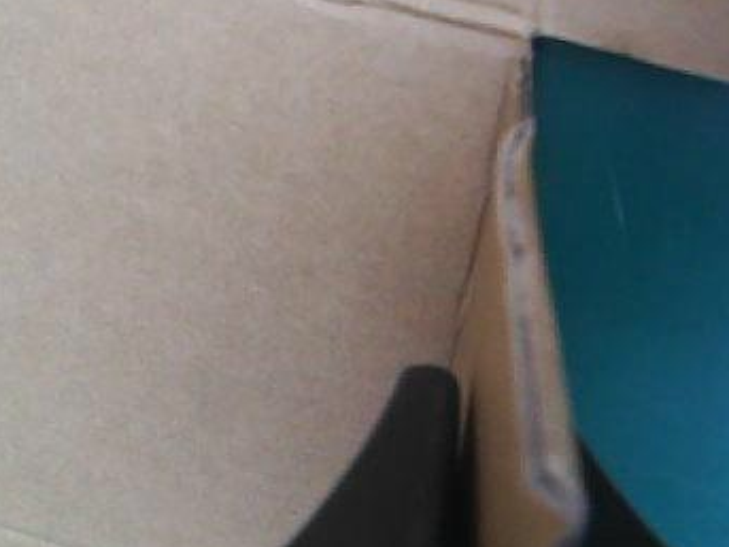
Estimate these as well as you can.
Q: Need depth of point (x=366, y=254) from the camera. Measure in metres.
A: 0.150 metres
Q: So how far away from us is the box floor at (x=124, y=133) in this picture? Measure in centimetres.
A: 15.2 centimetres
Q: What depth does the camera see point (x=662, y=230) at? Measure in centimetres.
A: 13.6 centimetres
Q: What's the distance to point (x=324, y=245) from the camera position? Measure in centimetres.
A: 15.1 centimetres
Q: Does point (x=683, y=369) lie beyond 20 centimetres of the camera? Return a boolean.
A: False
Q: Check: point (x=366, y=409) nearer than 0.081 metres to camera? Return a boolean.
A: False
